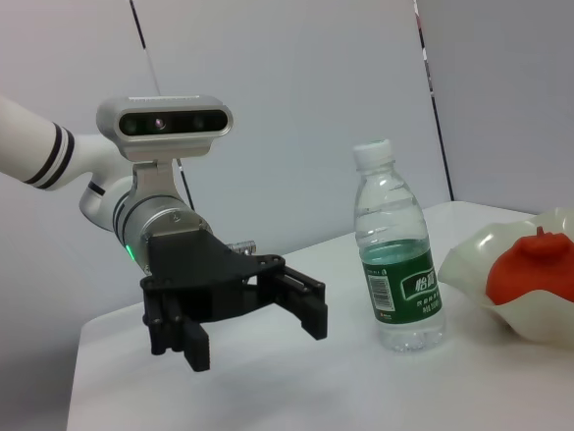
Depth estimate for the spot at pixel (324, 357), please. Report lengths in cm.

53.5 centimetres

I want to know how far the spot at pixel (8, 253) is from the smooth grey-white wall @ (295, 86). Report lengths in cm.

46.1 centimetres

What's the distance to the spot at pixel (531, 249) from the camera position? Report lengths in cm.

48.1 centimetres

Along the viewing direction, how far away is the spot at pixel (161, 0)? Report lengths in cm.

81.1 centimetres

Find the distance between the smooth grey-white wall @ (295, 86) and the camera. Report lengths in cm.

87.4 centimetres

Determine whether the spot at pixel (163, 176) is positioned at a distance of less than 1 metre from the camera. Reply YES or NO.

YES

